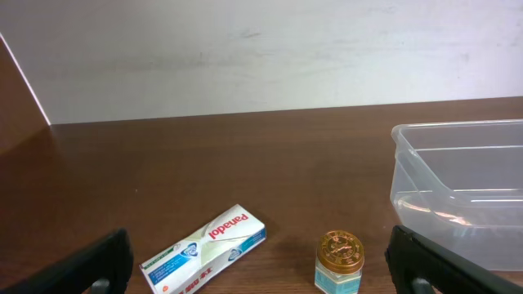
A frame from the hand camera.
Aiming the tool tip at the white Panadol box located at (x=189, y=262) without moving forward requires 0.068 m to the left and 0.135 m down.
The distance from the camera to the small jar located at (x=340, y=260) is 0.220 m.
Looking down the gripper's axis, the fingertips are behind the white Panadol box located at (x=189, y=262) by 0.105 m.
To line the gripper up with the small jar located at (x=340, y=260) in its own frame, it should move 0.065 m to the right and 0.109 m down.
